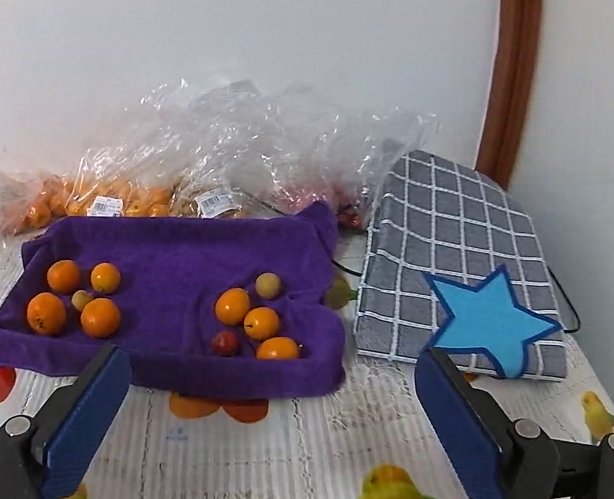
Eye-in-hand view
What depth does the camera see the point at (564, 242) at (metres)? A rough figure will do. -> ~0.49 metres
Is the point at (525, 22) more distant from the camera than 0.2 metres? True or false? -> true
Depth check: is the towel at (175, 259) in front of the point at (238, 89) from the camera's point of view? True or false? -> true
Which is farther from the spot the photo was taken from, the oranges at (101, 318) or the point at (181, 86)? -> the point at (181, 86)
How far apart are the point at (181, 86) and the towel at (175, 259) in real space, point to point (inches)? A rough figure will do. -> ~9 inches
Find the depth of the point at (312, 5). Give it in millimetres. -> ~459 millimetres
